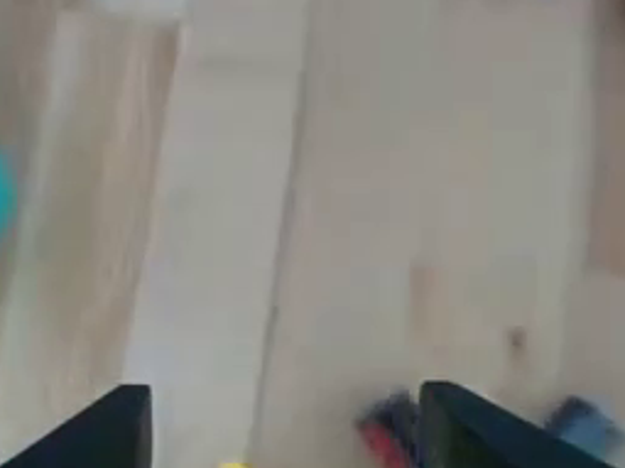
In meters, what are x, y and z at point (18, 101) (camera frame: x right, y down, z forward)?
(-0.103, -0.046, 0.271)

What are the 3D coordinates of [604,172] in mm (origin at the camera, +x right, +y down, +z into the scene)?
(91, -19, 264)

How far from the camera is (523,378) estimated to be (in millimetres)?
251

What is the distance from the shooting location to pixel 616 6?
0.276 meters

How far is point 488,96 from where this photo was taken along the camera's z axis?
0.270 metres

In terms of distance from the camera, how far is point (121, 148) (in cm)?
26.7

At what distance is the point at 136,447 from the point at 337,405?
16.5 centimetres

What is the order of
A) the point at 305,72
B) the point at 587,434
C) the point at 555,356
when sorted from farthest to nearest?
the point at 305,72
the point at 555,356
the point at 587,434

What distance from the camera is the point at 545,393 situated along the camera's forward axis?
0.819ft

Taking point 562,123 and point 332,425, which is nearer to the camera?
point 332,425

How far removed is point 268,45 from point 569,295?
0.127 metres

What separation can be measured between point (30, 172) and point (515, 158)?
16.1cm

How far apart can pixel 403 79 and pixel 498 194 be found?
0.049 m

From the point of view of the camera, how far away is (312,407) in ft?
0.816

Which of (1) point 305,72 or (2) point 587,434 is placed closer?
(2) point 587,434

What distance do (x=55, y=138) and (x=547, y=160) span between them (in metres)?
0.163

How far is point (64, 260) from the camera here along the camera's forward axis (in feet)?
0.850

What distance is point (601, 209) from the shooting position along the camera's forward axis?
262 millimetres

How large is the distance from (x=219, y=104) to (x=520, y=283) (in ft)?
0.374

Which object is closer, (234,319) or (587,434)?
(587,434)

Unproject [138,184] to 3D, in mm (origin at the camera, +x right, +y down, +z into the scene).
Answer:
(-59, -16, 264)

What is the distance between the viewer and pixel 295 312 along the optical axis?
25.5 cm

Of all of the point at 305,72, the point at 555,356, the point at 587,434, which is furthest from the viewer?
the point at 305,72
